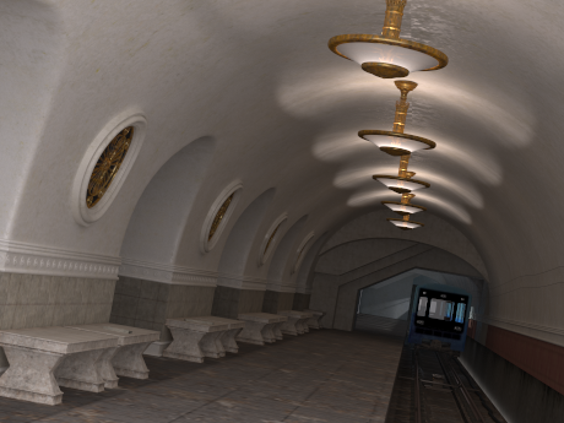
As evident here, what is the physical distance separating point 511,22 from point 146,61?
3.25 m

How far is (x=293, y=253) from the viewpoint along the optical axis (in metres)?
27.2

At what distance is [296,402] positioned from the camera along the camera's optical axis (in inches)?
461

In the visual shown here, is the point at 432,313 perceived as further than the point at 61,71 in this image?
Yes

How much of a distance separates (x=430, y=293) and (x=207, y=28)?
32.8m

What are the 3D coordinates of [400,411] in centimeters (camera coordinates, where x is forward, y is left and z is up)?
(2271, -247, -417)

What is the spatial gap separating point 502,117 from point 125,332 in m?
5.70

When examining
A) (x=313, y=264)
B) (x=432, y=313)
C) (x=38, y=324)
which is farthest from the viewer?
(x=432, y=313)

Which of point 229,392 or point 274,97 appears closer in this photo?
point 229,392

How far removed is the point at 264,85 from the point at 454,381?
22.4m

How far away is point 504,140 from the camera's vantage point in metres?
14.9

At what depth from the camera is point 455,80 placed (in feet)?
42.4

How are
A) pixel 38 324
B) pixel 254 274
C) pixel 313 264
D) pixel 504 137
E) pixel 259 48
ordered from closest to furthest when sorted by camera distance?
pixel 38 324, pixel 259 48, pixel 504 137, pixel 254 274, pixel 313 264

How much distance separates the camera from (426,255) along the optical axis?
3510 centimetres

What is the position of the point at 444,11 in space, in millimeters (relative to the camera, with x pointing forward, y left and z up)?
(10130, -1524, 1874)

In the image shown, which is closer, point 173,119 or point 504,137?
point 173,119

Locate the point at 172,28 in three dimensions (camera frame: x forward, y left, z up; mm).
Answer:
(9307, 938, 1564)

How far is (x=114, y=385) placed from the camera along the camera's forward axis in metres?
10.4

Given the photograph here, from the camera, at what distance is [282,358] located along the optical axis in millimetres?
17916

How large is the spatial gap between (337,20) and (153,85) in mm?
2003

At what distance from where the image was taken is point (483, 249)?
29982mm

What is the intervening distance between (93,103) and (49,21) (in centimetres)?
161

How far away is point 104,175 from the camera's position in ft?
34.5
